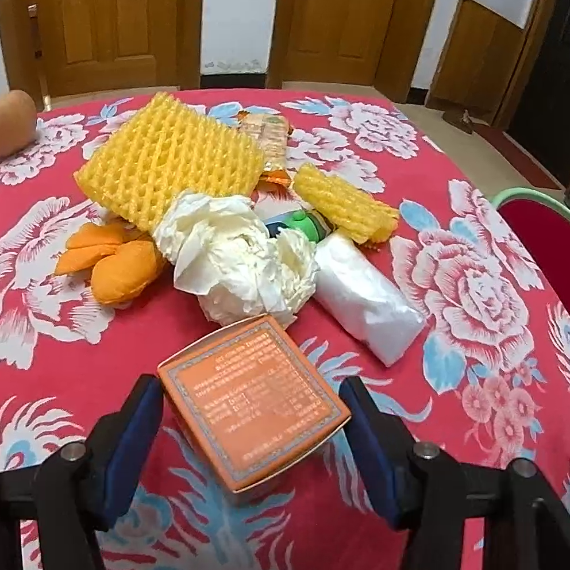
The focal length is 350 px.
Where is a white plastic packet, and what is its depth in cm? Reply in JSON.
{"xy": [369, 295], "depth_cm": 15.8}
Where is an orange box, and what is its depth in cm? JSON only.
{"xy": [254, 409], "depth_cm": 10.0}
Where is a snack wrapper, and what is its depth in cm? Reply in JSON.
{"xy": [265, 134], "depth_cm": 25.7}
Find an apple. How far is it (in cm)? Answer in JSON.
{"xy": [2, 123], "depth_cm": 22.8}
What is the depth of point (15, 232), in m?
0.20
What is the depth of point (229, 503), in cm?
12.1
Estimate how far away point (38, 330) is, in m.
0.16
